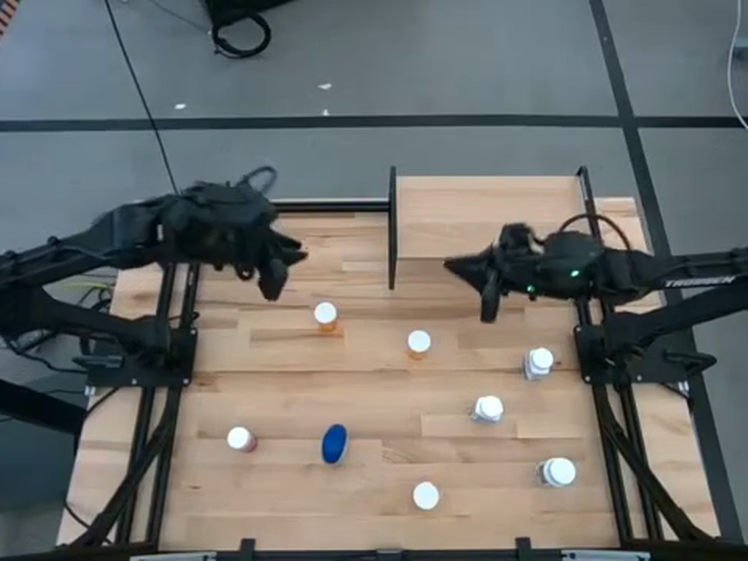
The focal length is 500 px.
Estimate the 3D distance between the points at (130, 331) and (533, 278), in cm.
68.5
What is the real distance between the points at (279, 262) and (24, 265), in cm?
32.0
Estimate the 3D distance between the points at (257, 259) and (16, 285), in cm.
30.5
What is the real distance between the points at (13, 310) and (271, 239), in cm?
35.8
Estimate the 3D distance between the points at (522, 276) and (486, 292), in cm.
7.4
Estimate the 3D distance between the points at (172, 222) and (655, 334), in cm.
81.1
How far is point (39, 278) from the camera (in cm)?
63.6
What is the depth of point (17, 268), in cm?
62.9
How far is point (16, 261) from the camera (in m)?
0.635
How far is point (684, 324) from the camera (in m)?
0.839
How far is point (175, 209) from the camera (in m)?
0.609
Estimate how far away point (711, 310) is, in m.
0.791
